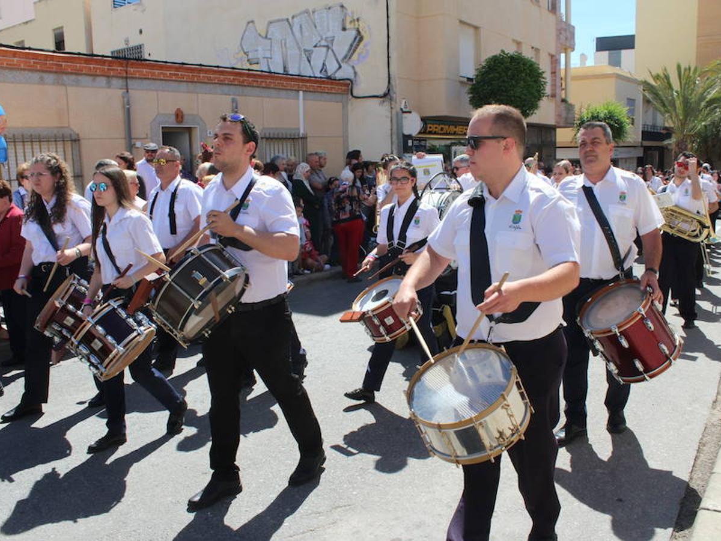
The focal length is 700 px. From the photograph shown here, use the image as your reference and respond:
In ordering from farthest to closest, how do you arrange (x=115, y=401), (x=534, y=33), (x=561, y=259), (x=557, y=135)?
(x=557, y=135)
(x=534, y=33)
(x=115, y=401)
(x=561, y=259)

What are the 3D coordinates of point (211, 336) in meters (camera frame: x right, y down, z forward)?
(-0.84, 0.37, 3.92)

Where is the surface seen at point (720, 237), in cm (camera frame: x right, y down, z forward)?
(904, -82, 1739)

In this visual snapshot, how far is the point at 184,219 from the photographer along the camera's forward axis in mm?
6447

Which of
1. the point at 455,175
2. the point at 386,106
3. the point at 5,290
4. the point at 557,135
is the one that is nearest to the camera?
the point at 5,290

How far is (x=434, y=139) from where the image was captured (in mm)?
20122

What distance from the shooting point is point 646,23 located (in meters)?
48.4

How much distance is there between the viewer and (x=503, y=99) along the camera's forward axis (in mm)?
18499

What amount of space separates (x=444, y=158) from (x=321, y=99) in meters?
4.95

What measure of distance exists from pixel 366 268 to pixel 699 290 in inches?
273

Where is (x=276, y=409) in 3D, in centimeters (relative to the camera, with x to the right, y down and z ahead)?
(-67, 110, 554)

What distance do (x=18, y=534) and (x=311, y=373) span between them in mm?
3084

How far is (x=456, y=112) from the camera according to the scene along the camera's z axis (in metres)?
19.8

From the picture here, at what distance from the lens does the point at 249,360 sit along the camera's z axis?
3.93 metres

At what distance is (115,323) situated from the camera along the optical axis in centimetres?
449

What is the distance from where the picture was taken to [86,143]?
39.8 ft

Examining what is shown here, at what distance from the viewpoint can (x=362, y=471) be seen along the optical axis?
4.40 metres

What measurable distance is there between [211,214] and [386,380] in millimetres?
3203

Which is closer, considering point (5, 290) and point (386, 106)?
point (5, 290)

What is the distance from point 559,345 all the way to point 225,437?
1997 mm

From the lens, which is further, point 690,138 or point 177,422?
point 690,138

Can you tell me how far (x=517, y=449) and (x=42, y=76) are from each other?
10.9 meters

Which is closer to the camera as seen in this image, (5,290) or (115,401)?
(115,401)
